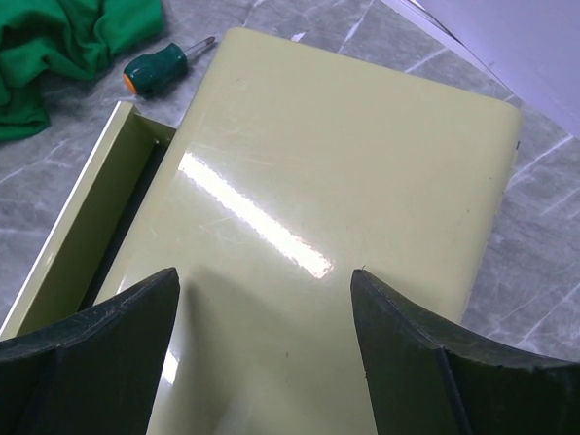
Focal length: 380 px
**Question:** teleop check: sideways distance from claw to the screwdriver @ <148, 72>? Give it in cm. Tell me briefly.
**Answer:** Estimate: 11.4 cm to the left.

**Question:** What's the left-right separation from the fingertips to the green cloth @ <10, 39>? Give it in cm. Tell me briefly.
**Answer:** 21.2 cm to the left.

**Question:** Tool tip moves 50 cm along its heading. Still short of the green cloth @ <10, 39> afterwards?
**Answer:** no

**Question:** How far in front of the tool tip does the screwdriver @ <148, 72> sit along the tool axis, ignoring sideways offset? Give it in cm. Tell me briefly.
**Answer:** 25.3 cm.

